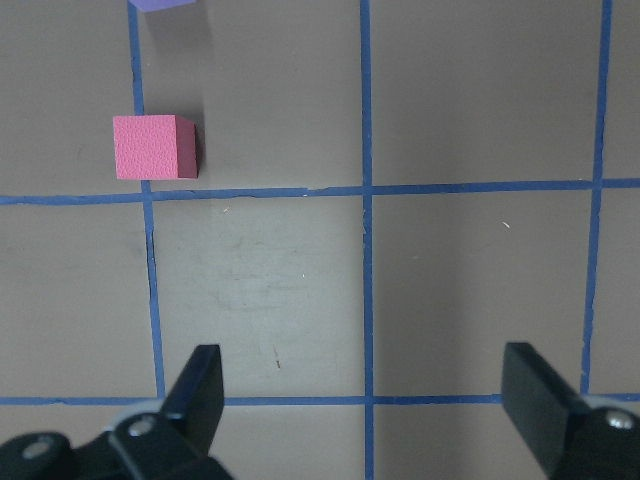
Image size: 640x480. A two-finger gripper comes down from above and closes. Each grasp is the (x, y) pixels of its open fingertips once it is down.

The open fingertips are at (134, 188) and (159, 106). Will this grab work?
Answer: Yes

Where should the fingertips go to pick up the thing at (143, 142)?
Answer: [[156, 110], [163, 186]]

